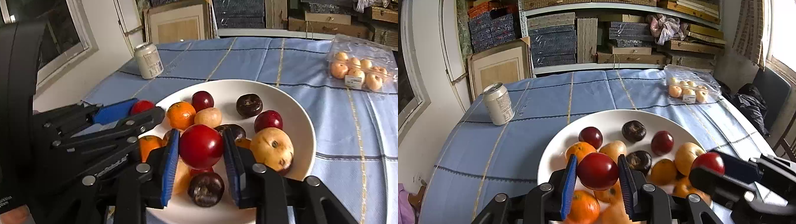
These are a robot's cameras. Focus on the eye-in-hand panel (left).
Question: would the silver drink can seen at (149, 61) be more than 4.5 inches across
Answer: No.

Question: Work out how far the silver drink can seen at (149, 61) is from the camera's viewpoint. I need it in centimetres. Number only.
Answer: 45

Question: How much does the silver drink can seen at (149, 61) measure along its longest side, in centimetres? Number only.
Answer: 10

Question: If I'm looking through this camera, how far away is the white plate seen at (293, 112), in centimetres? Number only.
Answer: 24

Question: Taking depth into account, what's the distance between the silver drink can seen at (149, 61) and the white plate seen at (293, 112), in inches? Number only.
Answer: 14

